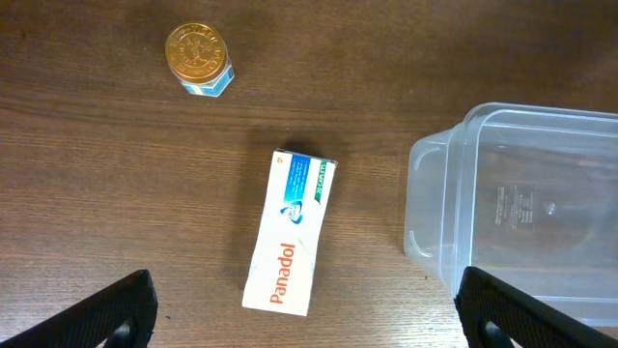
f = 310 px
The side offset from the fingertips to the box located at column 280, row 280 works out to 0.022 metres to the left.
The gold lid located at column 196, row 51 is located 0.178 metres from the end effector's fingertips.
Counting only the direction the gripper points, the box located at column 280, row 280 is ahead of the jaw tips by 0.105 metres.
